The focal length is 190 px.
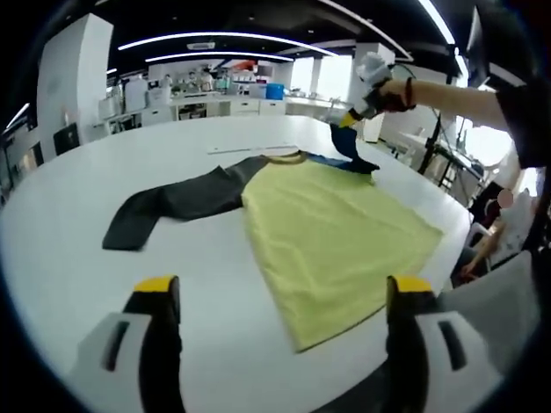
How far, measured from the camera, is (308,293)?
19.5cm

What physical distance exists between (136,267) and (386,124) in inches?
233.24

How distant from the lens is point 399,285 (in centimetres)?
7.8

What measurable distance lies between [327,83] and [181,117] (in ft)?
15.30

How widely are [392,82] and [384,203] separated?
0.27m

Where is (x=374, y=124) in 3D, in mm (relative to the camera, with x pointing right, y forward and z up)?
(2533, 3917, 2094)

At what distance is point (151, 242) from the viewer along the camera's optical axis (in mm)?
227

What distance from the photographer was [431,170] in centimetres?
214.3

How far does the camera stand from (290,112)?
127.65 inches

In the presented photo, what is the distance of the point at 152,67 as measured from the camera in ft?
13.52

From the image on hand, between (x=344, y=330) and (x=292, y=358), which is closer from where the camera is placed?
(x=292, y=358)

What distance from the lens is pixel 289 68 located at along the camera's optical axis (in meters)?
5.82

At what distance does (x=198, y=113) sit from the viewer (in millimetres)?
4162

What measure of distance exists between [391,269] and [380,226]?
3.91 inches

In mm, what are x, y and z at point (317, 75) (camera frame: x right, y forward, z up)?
(1463, 5262, 4662)

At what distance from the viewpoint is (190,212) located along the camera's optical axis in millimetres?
285

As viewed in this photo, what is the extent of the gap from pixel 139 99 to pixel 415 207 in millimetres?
2624

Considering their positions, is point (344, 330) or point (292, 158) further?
point (292, 158)

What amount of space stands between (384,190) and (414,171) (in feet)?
1.14

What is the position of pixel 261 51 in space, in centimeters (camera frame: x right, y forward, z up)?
(-63.4, 546.2, 616.1)

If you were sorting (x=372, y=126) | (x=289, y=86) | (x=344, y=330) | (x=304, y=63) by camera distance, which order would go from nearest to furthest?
1. (x=344, y=330)
2. (x=372, y=126)
3. (x=304, y=63)
4. (x=289, y=86)

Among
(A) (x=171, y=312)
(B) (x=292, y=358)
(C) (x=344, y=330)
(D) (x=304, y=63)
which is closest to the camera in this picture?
(A) (x=171, y=312)

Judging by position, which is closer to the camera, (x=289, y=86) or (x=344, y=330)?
(x=344, y=330)
